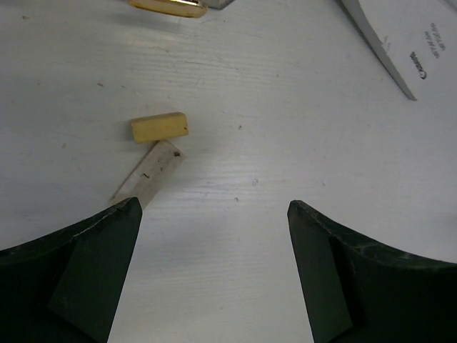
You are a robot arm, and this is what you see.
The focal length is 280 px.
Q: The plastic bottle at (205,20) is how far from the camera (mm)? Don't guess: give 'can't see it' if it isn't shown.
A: can't see it
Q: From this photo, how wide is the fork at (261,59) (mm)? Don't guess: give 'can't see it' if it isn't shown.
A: can't see it
Q: Find a small yellow block. Give the pixel, then the depth in mm. Don't guess: give 'can't see it' if it isn't shown.
A: (159,127), 165mm
